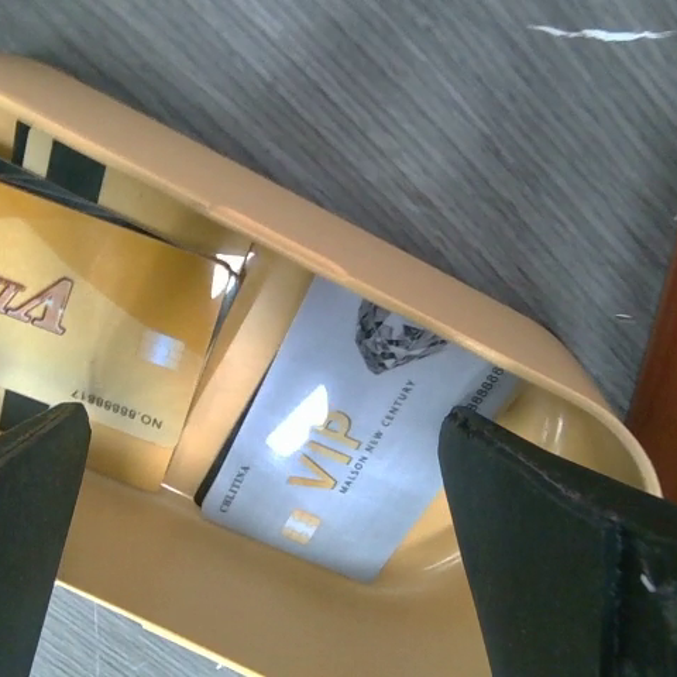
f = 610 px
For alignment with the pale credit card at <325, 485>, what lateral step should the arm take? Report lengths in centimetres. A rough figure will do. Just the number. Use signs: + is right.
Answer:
2
